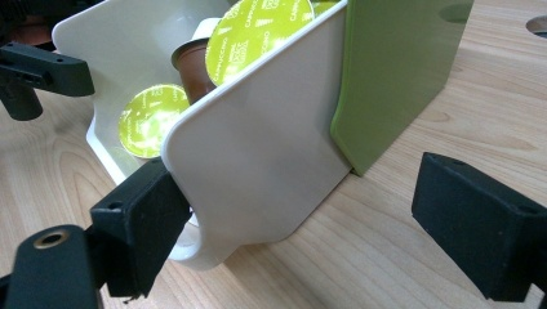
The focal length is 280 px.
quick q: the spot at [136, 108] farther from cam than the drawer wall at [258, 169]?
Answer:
Yep
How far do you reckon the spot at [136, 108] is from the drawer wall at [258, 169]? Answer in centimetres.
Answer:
About 12.8 cm.
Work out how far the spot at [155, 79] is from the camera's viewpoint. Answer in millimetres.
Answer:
Its depth is about 194 mm.
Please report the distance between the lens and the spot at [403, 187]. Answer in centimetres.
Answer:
That's 17.5 cm.
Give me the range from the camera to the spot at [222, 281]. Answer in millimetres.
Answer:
It's about 156 mm away.
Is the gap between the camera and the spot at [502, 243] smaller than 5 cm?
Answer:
Nope
